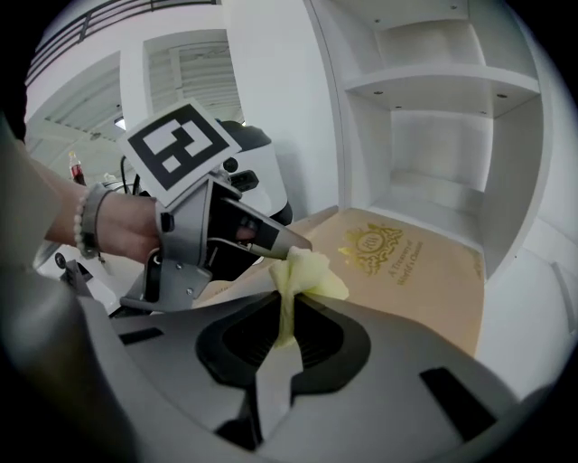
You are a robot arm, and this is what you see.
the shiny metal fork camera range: no shiny metal fork in view
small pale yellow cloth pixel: <307, 270>
